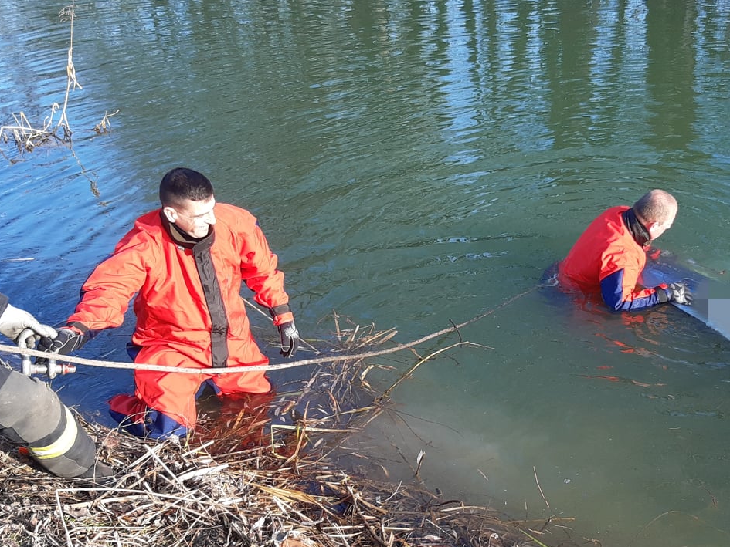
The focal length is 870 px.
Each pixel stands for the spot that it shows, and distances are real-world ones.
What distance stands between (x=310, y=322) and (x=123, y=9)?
9.29m

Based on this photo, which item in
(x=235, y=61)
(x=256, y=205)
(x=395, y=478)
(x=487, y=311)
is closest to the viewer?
(x=395, y=478)

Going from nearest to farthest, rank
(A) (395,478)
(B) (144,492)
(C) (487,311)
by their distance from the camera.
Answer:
(B) (144,492) < (A) (395,478) < (C) (487,311)

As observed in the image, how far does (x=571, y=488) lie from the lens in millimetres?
4745

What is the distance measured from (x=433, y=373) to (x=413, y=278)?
3.86 ft

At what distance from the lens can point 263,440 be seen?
5177mm

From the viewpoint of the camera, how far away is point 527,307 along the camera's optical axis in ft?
20.9

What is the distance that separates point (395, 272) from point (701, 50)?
6.15 metres

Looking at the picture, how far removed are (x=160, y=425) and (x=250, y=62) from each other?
24.4ft

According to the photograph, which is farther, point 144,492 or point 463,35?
point 463,35

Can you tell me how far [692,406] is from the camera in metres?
5.22

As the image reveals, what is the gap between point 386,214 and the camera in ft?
25.5

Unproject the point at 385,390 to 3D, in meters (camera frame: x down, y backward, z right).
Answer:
(0.78, -5.74, 0.14)

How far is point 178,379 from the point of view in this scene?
506 centimetres

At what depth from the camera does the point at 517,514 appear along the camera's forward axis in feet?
15.1

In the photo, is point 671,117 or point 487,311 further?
point 671,117

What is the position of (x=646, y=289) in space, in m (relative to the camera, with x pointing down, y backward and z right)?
(0.11, -5.89, 1.95)

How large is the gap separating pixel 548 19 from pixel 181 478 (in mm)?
9998

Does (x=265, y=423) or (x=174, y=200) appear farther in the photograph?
(x=265, y=423)

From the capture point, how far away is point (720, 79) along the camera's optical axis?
981 centimetres

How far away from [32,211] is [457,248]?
3.95 m

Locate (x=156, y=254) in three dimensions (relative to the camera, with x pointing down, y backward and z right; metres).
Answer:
(-0.10, -4.75, -1.09)

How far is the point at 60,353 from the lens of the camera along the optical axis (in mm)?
4185
